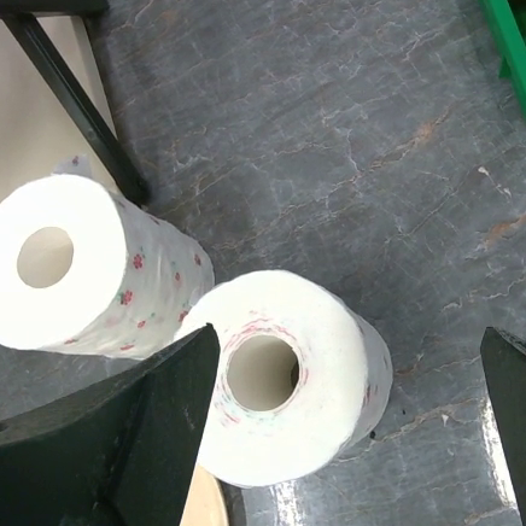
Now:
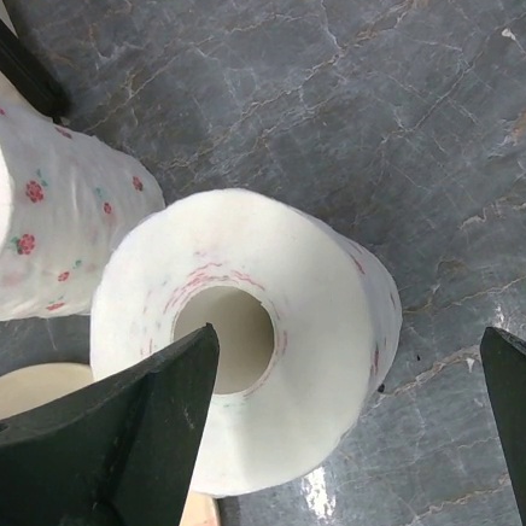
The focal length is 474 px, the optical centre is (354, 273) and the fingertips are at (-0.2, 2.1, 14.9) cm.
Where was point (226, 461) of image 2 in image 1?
[256, 460]
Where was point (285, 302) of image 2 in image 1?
[309, 348]
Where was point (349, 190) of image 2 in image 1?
[358, 276]
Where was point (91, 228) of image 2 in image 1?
[166, 290]
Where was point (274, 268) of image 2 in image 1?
[304, 325]
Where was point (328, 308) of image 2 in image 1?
[338, 355]
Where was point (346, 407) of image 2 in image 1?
[345, 424]
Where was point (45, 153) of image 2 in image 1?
[145, 235]
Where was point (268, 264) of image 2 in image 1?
[300, 322]
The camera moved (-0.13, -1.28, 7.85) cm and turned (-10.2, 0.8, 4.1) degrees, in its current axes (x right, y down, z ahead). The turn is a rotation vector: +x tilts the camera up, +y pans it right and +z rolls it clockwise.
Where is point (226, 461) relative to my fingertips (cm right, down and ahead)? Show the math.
Same point in image 1: (256, 460)
Lens distortion: small
With the camera's turn undone = (256, 460) rotated by (10.2, -0.8, -4.1) degrees = (264, 375)
Parallax in y = 375 - 461 = -86 px
Pixels from centre = 375 - 273 = 102 px
Depth = (focal length * move down - pixels from centre * move ahead) / parallax = (474 * (-1.28) - 102 * 7.85) / (-86) = (-606.72 - 800.7) / (-86) = -1407.42 / (-86) = 16.4 cm
Right of the camera = (x - centre x) * depth / focal length = (226 - 354) * 16.4 / 474 = -4.4 cm
Down from the camera = (y - centre y) * depth / focal length = (461 - 273) * 16.4 / 474 = 6.5 cm
Offset = (right, down, depth) - fingertips = (-4.4, 6.5, 16.4) - (-0.2, 2.1, 14.9) = (-4.2, 4.4, 1.5) cm
If I closed now, would that point be between the fingertips? no
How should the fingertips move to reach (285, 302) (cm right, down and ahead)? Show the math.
Same point in image 1: (309, 348)
Lens distortion: small
With the camera's turn undone = (309, 348) rotated by (10.2, -0.8, -4.1) degrees = (305, 266)
Parallax in y = 266 - 302 = -36 px
Pixels from centre = 266 - 273 = -7 px
Depth = (focal length * move down - pixels from centre * move ahead) / parallax = (474 * (-1.28) - (-7) * 7.85) / (-36) = (-606.72 - (-54.95)) / (-36) = -551.77 / (-36) = 15.3 cm
Right of the camera = (x - centre x) * depth / focal length = (285 - 354) * 15.3 / 474 = -2.2 cm
Down from the camera = (y - centre y) * depth / focal length = (302 - 273) * 15.3 / 474 = 0.9 cm
Offset = (right, down, depth) - fingertips = (-2.2, 0.9, 15.3) - (-0.2, 2.1, 14.9) = (-2.0, -1.2, 0.4) cm
If I closed now, would that point be between the fingertips? maybe
